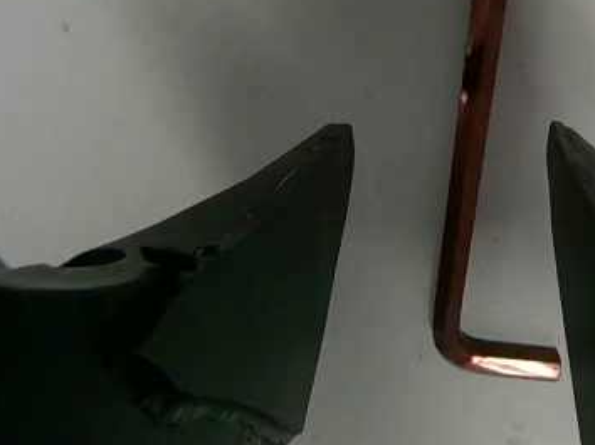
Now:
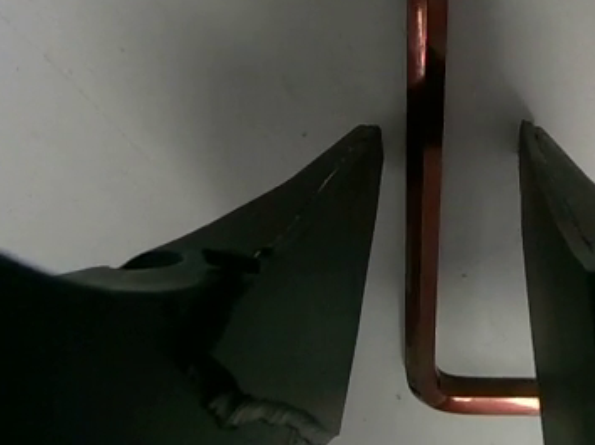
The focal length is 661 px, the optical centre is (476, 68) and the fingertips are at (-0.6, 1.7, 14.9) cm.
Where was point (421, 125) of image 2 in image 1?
[475, 97]
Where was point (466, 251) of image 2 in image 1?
[500, 214]
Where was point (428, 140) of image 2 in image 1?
[478, 112]
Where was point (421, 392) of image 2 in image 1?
[444, 347]
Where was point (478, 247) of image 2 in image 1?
[510, 212]
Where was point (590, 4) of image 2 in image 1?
out of view
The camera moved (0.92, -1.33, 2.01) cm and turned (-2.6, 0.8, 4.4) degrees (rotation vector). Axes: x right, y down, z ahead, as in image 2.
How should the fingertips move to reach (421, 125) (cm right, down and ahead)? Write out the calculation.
Match in image 1: (475, 97)
Lens distortion: small
Without the rotation = (475, 97) rotated by (2.6, -0.8, -4.4) degrees = (467, 67)
Parallax in y = 67 - 125 = -58 px
Pixels from centre = 67 - 68 = -1 px
Depth = (focal length * move down - pixels from centre * move ahead) / parallax = (661 * (-1.33) - (-1) * 2.01) / (-58) = (-879.13 - (-2.01)) / (-58) = -877.12 / (-58) = 15.1 cm
Right of the camera = (x - centre x) * depth / focal length = (421 - 476) * 15.1 / 661 = -1.3 cm
Down from the camera = (y - centre y) * depth / focal length = (125 - 68) * 15.1 / 661 = 1.3 cm
From the fingertips = (right, down, depth) - fingertips = (-1.3, 1.3, 15.1) - (-0.6, 1.7, 14.9) = (-0.7, -0.4, 0.2) cm
Is that point where the fingertips would close? yes
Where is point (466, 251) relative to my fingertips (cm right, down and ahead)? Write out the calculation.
Match in image 1: (500, 214)
Lens distortion: small
Without the rotation = (500, 214) rotated by (2.6, -0.8, -4.4) degrees = (500, 181)
Parallax in y = 181 - 251 = -70 px
Pixels from centre = 181 - 68 = 113 px
Depth = (focal length * move down - pixels from centre * move ahead) / parallax = (661 * (-1.33) - 113 * 2.01) / (-70) = (-879.13 - 227.13) / (-70) = -1106.26 / (-70) = 15.8 cm
Right of the camera = (x - centre x) * depth / focal length = (466 - 476) * 15.8 / 661 = -0.2 cm
Down from the camera = (y - centre y) * depth / focal length = (251 - 68) * 15.8 / 661 = 4.4 cm
From the fingertips = (right, down, depth) - fingertips = (-0.2, 4.4, 15.8) - (-0.6, 1.7, 14.9) = (0.4, 2.7, 0.9) cm
Is that point where the fingertips would close? no
